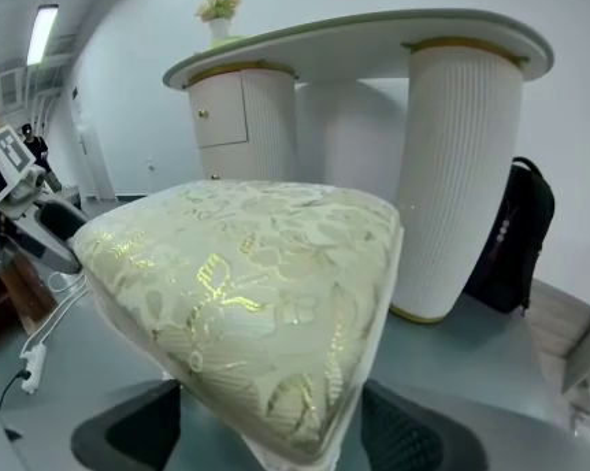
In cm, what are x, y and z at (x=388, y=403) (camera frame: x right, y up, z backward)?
(3.3, -5.4, -5.3)

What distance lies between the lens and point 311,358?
0.061 meters

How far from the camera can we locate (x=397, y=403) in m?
0.051

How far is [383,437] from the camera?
0.163 feet

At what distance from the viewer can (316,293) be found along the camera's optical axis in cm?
8.2

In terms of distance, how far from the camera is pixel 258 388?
0.175ft

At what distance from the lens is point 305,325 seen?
69 millimetres

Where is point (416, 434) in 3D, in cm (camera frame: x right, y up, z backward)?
(3.8, -5.5, -3.9)

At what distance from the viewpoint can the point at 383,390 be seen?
5.9 centimetres

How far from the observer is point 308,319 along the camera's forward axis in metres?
0.071

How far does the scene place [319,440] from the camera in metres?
0.045
